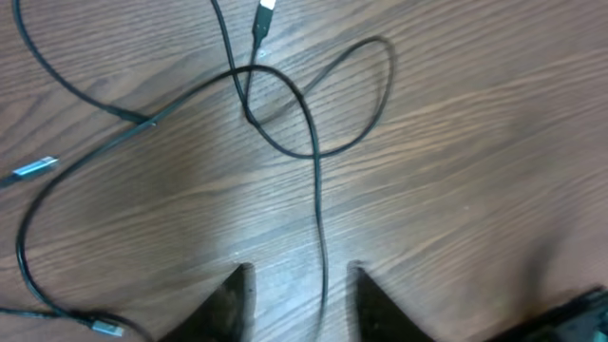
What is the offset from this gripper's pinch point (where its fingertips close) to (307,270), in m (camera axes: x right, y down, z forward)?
(0.004, 0.080, 0.262)

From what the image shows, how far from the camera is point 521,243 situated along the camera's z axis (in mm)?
428

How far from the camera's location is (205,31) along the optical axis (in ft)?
0.920

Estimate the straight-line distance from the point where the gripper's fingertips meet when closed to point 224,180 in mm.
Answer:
232

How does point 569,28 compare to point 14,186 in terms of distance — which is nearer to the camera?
point 14,186

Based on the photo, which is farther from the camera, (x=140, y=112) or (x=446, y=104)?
(x=446, y=104)

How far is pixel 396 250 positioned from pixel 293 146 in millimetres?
186

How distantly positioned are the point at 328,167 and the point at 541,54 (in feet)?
0.968

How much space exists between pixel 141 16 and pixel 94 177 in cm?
15.0

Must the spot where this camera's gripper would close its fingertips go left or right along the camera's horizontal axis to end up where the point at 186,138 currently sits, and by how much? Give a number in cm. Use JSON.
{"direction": "left", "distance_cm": 11.2}

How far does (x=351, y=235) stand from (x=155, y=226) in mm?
212

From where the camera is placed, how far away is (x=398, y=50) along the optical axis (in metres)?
0.326

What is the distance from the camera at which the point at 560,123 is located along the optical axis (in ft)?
1.298

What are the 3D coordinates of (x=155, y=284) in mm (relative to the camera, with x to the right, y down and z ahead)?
(-156, 117, 319)

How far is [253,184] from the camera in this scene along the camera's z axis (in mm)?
319

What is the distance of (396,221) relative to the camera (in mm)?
371

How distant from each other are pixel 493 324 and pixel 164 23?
0.571 m

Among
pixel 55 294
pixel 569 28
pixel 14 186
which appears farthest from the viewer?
pixel 569 28

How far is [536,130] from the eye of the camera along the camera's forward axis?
0.389 meters

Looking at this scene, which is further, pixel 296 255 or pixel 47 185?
pixel 296 255

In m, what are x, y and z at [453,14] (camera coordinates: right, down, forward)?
(0.161, -0.170, 0.331)

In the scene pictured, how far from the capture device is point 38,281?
29.2 cm

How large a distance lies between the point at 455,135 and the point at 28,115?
427 mm

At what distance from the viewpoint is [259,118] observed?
30.7 centimetres

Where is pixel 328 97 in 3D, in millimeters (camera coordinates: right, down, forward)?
(24, -77, 318)

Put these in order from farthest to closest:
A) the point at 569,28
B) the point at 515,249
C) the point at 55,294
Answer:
the point at 515,249
the point at 569,28
the point at 55,294

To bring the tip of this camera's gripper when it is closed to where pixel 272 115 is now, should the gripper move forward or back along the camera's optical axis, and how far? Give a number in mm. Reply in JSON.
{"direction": "forward", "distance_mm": 214}
